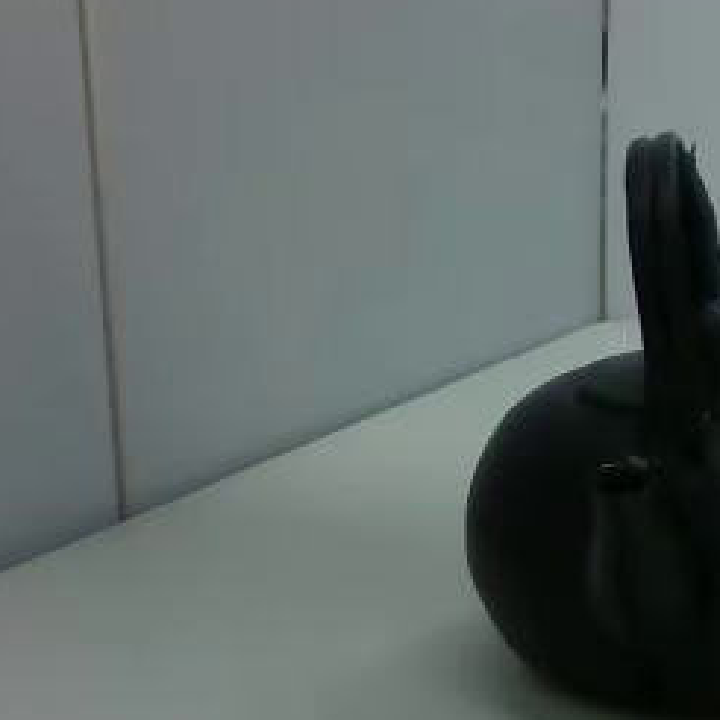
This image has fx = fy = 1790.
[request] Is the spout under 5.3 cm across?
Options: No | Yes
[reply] Yes
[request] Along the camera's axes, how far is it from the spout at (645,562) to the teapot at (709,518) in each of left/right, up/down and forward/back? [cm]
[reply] 2.0 cm to the right, then 1.1 cm up, then 2.0 cm forward
